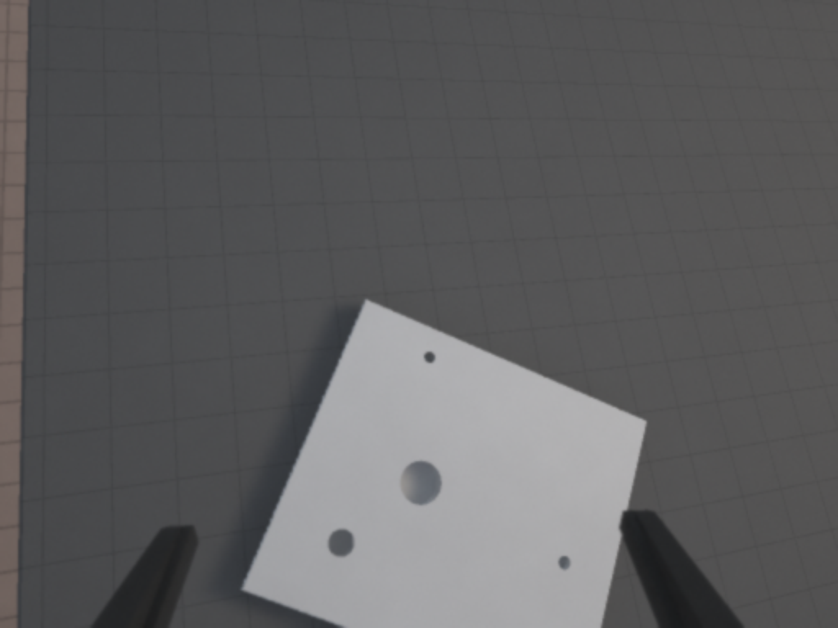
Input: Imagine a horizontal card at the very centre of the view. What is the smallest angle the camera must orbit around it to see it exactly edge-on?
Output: 69 deg.
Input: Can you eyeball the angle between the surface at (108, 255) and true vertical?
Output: 90 deg.
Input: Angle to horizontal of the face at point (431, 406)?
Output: 0 deg.
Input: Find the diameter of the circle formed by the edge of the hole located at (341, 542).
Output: 1 cm.
